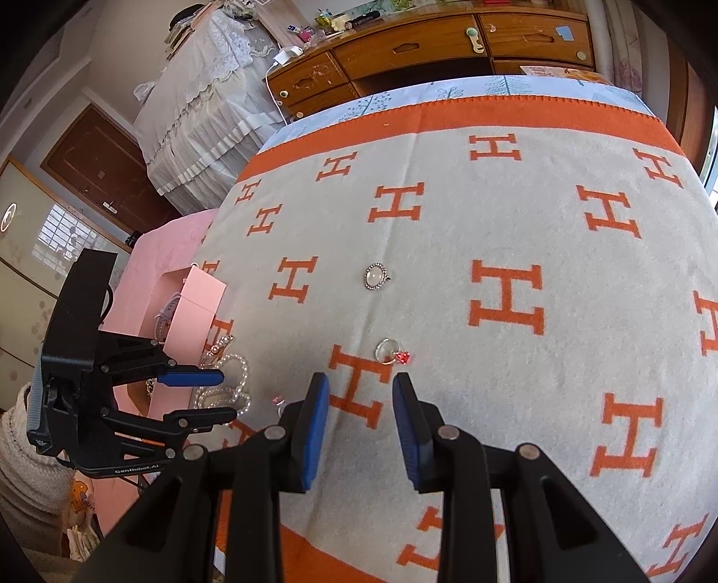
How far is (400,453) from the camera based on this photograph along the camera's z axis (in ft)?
0.452

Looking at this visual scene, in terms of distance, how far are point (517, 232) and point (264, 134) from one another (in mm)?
1220

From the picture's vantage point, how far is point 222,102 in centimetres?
82.6

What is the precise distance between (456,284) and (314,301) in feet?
0.354

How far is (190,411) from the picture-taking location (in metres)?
0.166

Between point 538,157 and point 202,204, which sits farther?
point 202,204

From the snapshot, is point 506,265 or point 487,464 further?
point 506,265

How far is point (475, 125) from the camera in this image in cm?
21.4

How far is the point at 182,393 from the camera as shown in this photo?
239mm

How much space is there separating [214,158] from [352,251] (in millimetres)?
1464

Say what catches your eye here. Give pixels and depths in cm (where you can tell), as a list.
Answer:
- wooden dresser (448, 50)
- round white brooch (375, 276): 19.5 cm
- pink cloth (175, 242): 84.3 cm
- red-stone ring (392, 352)

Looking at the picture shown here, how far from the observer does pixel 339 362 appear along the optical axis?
0.180 m

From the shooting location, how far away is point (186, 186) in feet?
4.687

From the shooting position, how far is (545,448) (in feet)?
0.337

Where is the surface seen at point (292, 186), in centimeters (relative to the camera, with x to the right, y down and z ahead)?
(-8.3, -15.2, 30.9)

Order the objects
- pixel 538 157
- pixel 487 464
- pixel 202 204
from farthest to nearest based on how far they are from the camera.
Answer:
pixel 202 204 → pixel 538 157 → pixel 487 464

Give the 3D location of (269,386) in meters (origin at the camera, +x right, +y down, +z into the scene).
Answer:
(-0.070, 0.060, 0.200)

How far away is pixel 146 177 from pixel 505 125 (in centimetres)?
347.8
